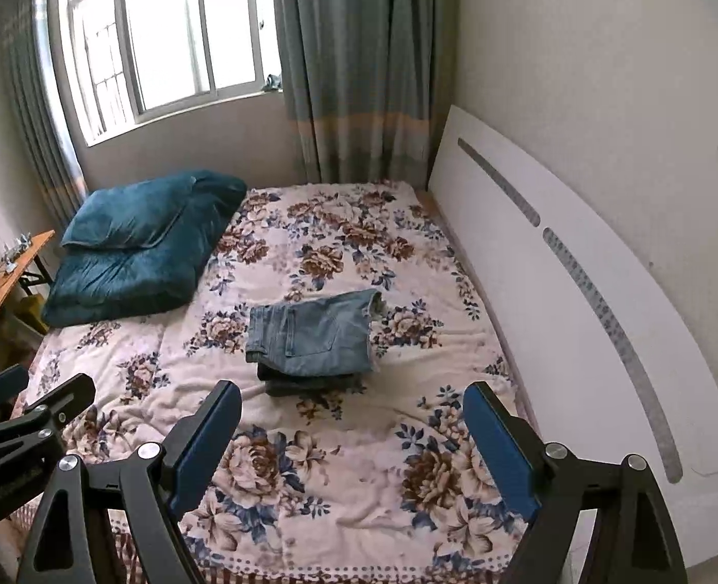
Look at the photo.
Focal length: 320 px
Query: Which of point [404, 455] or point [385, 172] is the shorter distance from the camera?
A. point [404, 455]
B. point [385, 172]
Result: A. point [404, 455]
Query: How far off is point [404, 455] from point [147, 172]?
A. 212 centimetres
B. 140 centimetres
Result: A. 212 centimetres
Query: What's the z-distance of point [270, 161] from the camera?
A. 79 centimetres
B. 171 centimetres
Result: B. 171 centimetres
